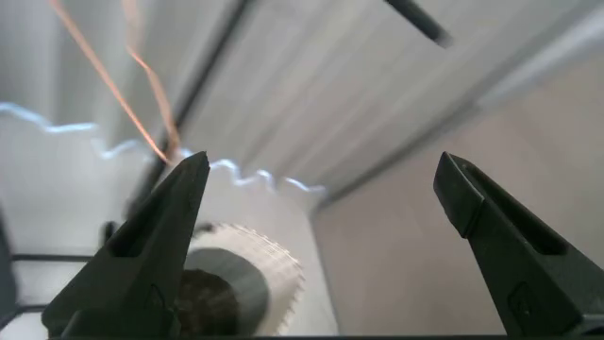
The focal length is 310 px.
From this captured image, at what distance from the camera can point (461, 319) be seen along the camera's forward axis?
1090 millimetres

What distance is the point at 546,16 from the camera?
1.012 metres

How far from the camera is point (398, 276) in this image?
4.237 ft

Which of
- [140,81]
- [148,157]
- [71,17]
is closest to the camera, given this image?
[71,17]

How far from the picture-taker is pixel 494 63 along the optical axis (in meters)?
1.138

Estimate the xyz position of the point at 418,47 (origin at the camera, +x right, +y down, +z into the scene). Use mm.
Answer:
(416, -433, 1069)

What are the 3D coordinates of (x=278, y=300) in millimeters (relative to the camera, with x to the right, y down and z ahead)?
(-62, 378, 887)

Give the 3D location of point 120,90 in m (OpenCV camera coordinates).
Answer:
(-0.609, -0.273, 1.024)

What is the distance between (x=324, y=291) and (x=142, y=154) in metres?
1.059

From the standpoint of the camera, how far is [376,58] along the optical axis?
107.9 cm

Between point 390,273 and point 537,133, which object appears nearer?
point 537,133

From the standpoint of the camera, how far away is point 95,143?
119.7 centimetres

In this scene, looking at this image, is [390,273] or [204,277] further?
[390,273]

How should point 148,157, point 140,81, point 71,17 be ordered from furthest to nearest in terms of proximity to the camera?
point 148,157 > point 140,81 > point 71,17

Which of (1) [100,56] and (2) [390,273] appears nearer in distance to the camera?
(1) [100,56]

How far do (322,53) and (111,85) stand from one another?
0.716 meters

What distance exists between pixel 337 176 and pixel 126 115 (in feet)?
3.441

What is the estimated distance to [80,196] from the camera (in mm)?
1067

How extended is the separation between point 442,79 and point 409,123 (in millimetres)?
236

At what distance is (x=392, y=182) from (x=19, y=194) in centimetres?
139.0

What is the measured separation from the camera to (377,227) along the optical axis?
1.412 meters

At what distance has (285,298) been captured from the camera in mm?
873

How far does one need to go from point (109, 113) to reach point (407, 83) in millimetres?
1125
